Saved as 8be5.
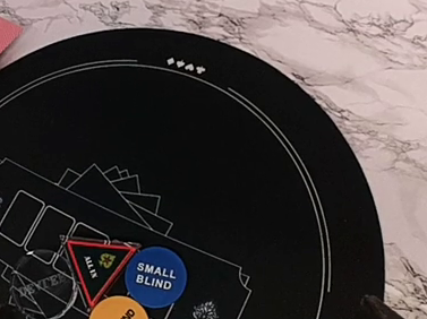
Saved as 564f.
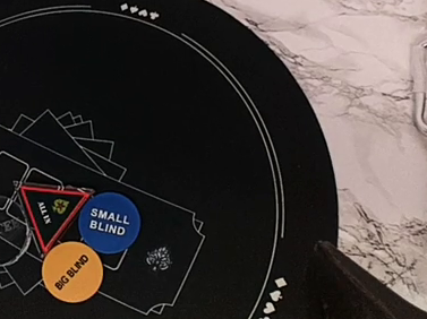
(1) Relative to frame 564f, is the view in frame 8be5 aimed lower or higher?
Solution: higher
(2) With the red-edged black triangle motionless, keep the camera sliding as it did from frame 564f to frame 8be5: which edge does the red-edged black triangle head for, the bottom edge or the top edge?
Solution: the bottom edge
